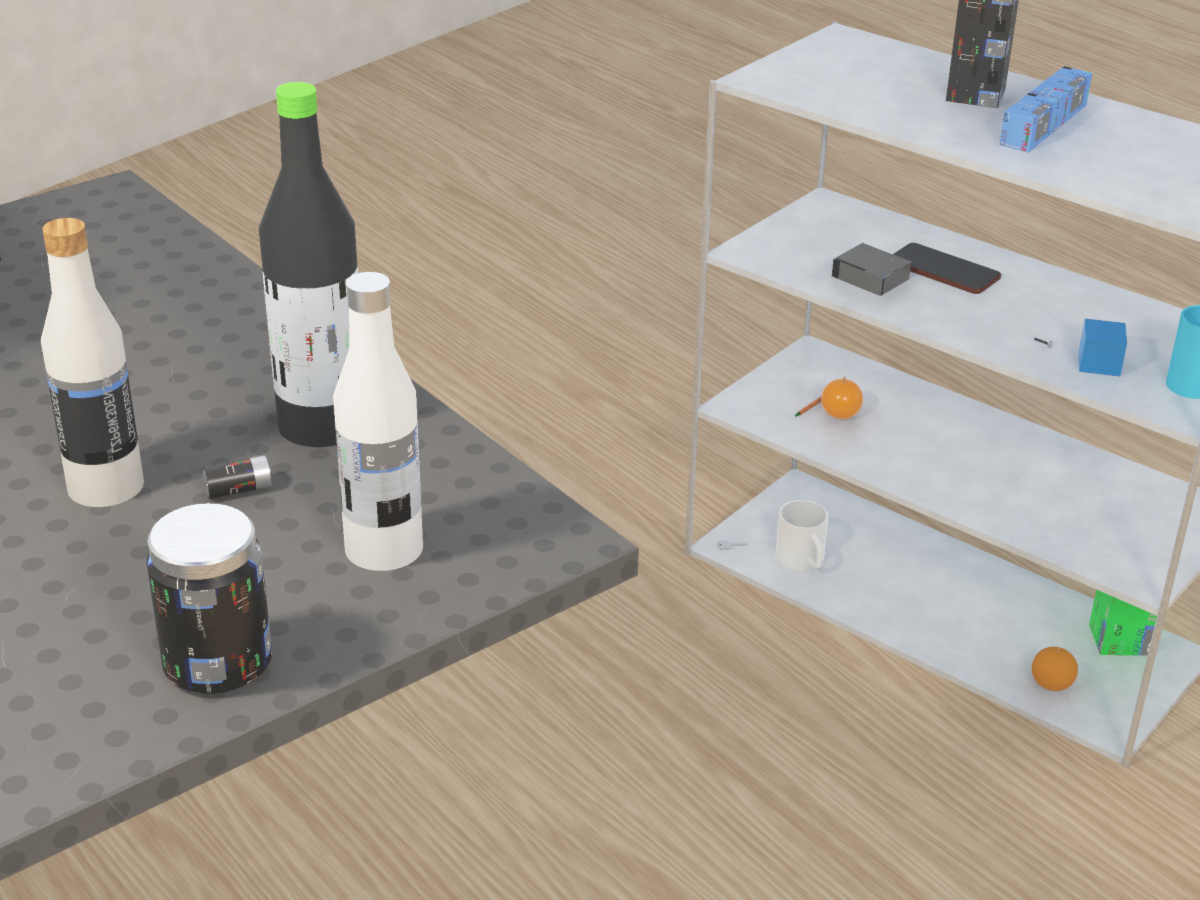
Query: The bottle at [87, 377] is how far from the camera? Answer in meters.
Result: 1.36 m
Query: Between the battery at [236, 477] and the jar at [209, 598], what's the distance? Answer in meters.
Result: 0.25 m
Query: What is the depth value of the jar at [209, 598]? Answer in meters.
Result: 1.19 m
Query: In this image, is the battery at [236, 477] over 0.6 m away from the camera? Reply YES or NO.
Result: YES
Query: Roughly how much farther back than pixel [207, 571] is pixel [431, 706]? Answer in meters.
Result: 1.40 m
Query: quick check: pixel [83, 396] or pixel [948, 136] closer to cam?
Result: Pixel [83, 396]
